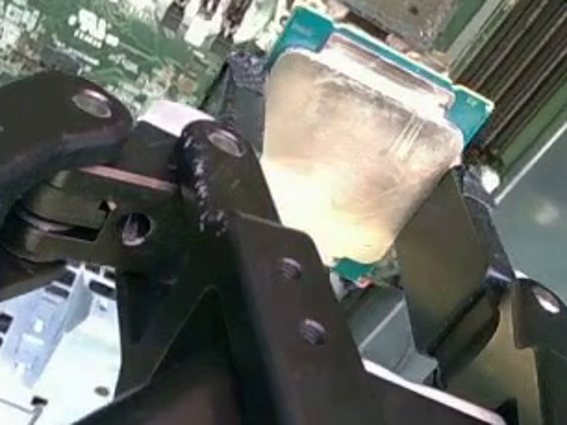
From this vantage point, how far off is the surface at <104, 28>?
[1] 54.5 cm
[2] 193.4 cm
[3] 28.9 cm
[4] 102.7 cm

3

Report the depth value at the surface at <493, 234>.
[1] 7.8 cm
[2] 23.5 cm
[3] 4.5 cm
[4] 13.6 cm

4

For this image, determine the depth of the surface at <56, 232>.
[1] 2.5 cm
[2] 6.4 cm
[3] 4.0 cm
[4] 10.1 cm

4

